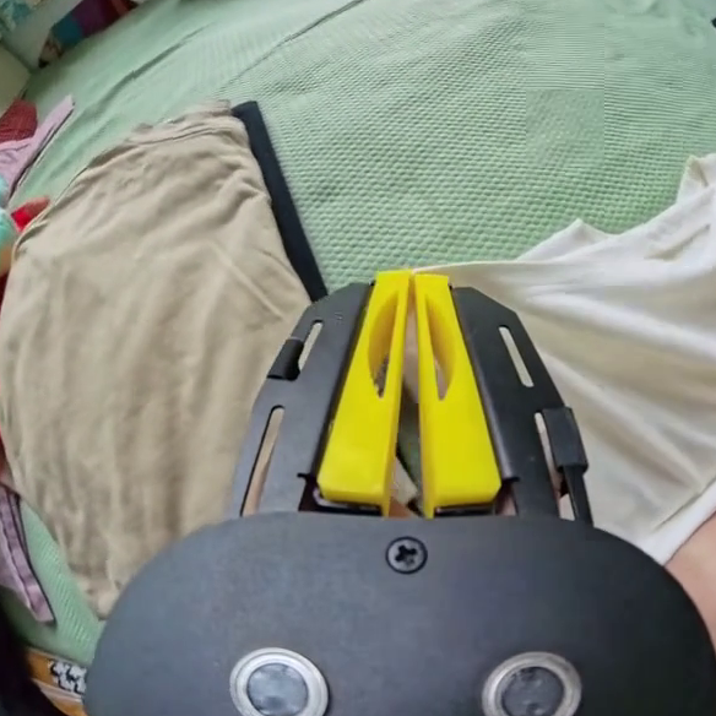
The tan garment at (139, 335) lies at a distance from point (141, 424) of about 0.063 m.
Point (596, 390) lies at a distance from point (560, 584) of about 0.224 m.
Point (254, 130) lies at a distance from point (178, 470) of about 0.319 m.
